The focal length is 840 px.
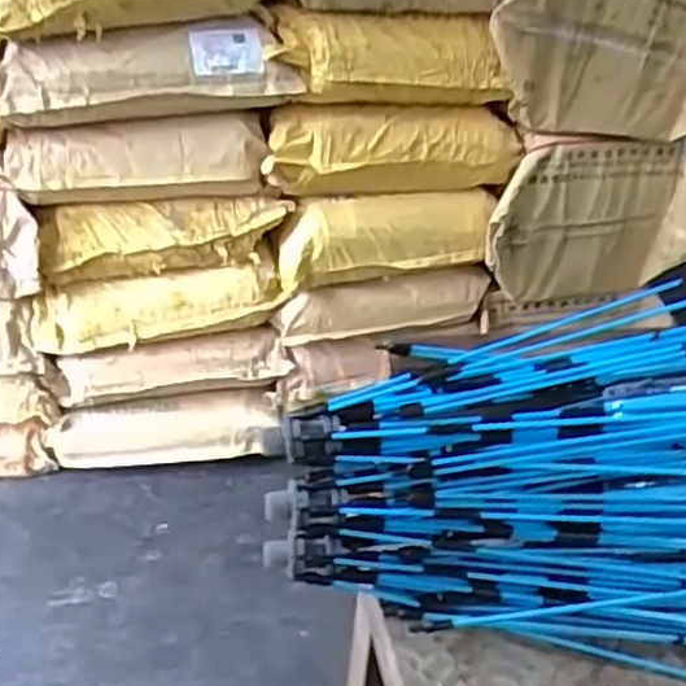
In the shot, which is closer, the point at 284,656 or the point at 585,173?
the point at 284,656

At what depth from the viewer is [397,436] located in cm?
38.9

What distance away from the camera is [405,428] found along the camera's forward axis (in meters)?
0.388

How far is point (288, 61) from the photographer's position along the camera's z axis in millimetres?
1258

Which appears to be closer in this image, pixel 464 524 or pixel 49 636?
pixel 464 524

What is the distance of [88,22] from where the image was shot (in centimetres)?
117.8

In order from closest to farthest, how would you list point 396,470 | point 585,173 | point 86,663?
point 396,470, point 86,663, point 585,173

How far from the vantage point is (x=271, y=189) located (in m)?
1.368

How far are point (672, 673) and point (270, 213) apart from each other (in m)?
1.098

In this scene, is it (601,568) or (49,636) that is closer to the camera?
(601,568)

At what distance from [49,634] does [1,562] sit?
0.567 feet

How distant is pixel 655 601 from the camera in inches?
16.16

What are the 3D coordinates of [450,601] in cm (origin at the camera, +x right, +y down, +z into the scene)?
(5.3, 12.7, 40.8)

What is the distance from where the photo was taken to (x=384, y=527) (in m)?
0.395

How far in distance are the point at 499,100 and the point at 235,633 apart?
0.937 metres

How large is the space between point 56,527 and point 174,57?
0.797 metres

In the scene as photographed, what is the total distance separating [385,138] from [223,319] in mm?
410

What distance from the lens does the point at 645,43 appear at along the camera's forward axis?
131.0 cm

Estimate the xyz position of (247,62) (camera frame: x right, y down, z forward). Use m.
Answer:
(-0.143, -0.418, 1.255)

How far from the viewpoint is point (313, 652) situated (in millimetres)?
1266

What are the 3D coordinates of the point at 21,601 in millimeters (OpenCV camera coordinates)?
(-491, 395, 1296)

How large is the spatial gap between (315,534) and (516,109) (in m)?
1.091

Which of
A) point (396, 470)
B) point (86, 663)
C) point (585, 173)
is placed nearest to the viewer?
point (396, 470)
